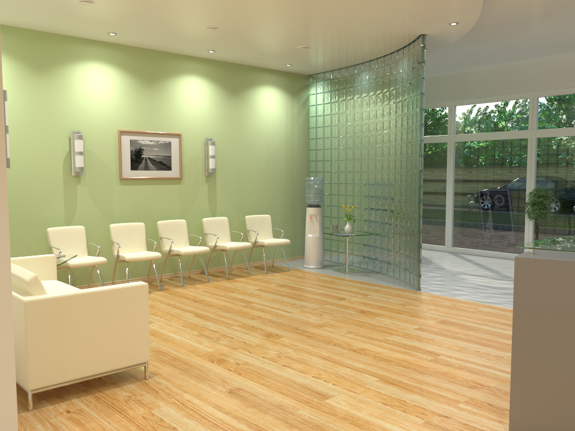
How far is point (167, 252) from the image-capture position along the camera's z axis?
26.1ft

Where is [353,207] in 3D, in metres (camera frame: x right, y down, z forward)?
(1.05, -0.13, 8.76)

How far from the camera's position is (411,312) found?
624cm

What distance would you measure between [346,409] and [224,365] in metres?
1.25

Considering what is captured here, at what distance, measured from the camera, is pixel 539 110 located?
9.62 meters

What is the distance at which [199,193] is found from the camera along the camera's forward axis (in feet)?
28.6

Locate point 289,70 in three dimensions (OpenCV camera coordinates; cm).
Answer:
(3, -251, 960)

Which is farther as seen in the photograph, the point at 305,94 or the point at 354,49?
the point at 305,94

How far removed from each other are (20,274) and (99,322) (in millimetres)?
625

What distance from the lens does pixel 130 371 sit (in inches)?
173

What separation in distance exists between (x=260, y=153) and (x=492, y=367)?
19.4 ft

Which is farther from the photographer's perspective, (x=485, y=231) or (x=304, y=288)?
(x=485, y=231)

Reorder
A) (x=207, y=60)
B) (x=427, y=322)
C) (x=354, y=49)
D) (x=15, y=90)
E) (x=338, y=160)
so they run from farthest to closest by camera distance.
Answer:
1. (x=338, y=160)
2. (x=207, y=60)
3. (x=354, y=49)
4. (x=15, y=90)
5. (x=427, y=322)

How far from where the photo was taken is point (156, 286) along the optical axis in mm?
7750

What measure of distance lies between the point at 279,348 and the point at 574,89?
23.6 ft

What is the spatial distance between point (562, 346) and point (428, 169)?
8.60 metres

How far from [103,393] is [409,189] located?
5.09m

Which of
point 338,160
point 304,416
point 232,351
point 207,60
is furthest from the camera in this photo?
point 338,160

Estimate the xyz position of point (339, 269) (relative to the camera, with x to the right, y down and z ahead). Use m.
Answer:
(0.84, 0.88, 9.01)

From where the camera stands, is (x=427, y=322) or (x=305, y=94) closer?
(x=427, y=322)

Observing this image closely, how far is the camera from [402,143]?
795 cm

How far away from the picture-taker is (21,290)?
12.8ft

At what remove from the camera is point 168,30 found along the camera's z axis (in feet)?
22.9
